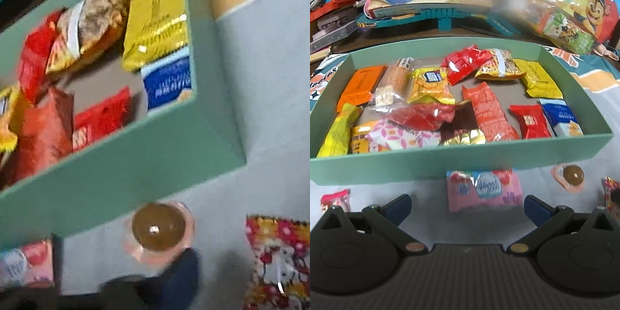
### Which sits closer to the camera, the round brown jelly cup at 156,231 or the pink packet at 20,265, in this frame?
The round brown jelly cup.

### What's the camera depth reading for the point at 283,6? Round it. Write numbers in words.
Twenty-eight centimetres.

### Which is nearer in depth, the red-and-yellow patterned candy at 278,283 or the green box at 129,175?
The red-and-yellow patterned candy.

### Range to the point at 20,252? Round it. Write numbers in words.
Twenty-seven centimetres.

### how far apart the red-and-yellow patterned candy at 278,283 and the pink packet at 20,265
Round it. Write numbers in words.
Eighteen centimetres.

